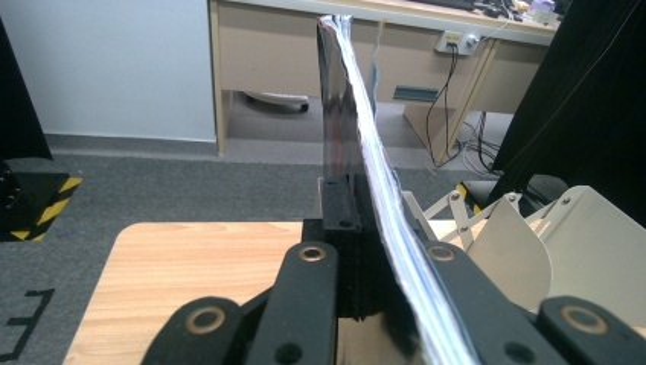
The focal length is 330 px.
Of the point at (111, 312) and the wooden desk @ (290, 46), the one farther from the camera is the wooden desk @ (290, 46).
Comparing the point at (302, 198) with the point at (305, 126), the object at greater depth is the point at (305, 126).
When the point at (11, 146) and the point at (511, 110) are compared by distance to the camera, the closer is the point at (11, 146).
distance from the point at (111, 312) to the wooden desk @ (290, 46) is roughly 1.21 meters
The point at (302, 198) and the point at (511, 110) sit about 1.18 meters from each other.
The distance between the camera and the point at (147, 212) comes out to 1.27 meters.
